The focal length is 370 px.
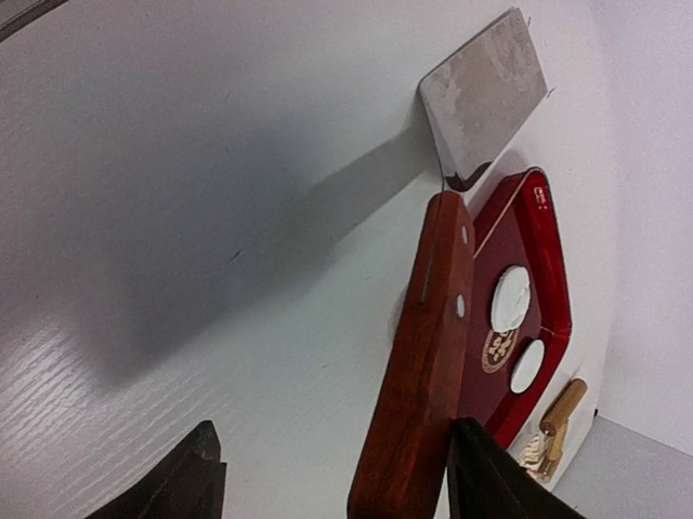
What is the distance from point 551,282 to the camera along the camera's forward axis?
28.1 cm

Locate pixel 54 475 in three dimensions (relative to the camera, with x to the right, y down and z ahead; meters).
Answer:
(-0.117, 0.092, 0.102)

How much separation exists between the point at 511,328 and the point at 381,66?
21.1 cm

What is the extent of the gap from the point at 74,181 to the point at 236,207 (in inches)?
2.33

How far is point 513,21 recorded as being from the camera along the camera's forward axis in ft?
0.695

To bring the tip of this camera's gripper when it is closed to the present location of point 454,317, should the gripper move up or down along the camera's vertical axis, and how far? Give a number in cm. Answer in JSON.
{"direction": "up", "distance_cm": 3.3}

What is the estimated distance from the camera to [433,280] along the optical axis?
0.333 ft

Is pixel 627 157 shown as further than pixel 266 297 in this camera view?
Yes

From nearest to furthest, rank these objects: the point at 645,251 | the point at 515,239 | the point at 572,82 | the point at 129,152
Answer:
the point at 129,152
the point at 515,239
the point at 572,82
the point at 645,251

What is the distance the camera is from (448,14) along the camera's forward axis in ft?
0.569

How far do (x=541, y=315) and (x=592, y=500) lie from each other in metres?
0.811

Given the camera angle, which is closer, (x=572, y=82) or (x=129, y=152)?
(x=129, y=152)

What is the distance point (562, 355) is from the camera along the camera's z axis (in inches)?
12.87

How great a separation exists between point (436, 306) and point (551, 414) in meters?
0.457

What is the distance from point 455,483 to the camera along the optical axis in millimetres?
84

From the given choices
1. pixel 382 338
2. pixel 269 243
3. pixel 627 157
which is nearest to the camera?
pixel 269 243

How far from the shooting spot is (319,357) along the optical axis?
0.550ft

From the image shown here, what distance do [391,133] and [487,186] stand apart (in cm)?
8.5

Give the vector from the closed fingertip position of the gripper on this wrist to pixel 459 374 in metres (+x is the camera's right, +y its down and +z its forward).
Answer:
(0.036, -0.015, 0.008)

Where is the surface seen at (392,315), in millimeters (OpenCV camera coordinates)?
(29, 33, 189)

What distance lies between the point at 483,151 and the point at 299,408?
17.8 centimetres

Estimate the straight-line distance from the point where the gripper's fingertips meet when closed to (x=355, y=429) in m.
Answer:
0.112

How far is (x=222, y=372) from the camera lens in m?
0.140

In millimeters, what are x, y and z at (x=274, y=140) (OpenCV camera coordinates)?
(-24, -43, 134)

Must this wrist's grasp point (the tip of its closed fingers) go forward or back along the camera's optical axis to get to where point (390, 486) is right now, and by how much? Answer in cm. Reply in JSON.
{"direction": "back", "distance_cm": 2.8}

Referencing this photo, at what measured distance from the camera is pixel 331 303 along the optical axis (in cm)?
16.5

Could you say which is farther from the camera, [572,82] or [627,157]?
[627,157]
